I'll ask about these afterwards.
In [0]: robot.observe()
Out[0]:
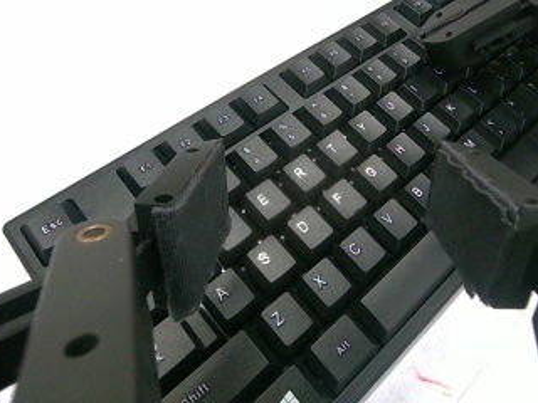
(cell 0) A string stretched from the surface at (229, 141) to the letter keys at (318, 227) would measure 2.1 inches.
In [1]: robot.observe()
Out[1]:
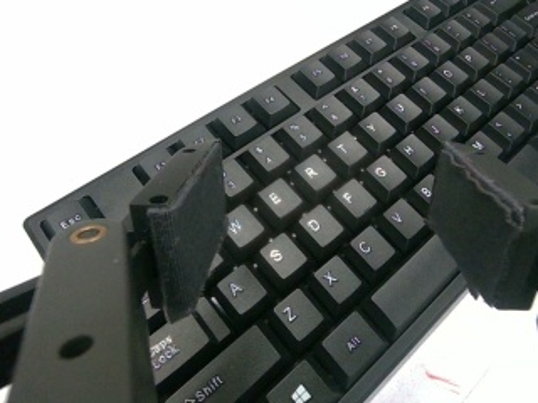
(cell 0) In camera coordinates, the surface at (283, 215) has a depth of 5.5 inches.
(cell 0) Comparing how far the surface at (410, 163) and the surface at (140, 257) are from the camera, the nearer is the surface at (140, 257).
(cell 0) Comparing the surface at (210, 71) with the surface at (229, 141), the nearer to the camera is the surface at (229, 141).
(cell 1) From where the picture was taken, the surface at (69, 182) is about 6.7 inches away.
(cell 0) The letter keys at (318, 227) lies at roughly 5.4 inches from the camera.
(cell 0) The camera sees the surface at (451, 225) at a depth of 3.7 inches.
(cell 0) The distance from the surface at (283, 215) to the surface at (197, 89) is 3.7 inches.
